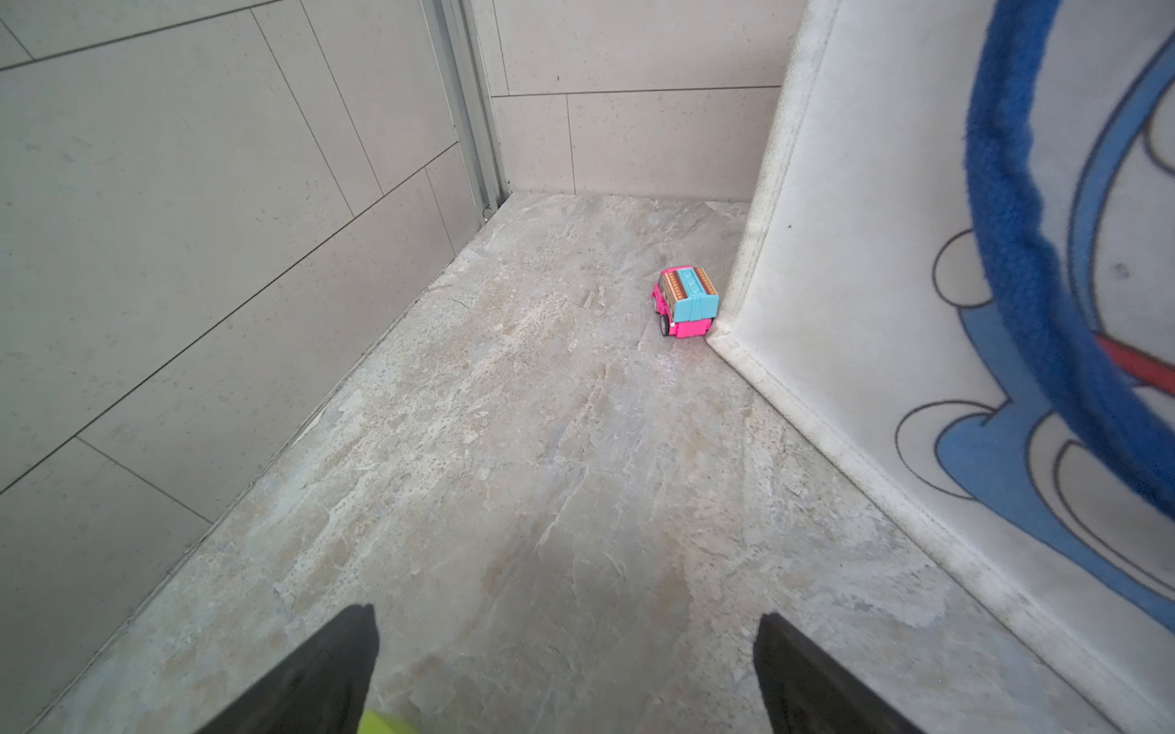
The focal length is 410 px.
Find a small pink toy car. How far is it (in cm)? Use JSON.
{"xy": [683, 292], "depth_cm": 23.2}
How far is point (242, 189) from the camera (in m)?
0.249
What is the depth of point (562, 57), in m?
0.363
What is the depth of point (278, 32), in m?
0.254
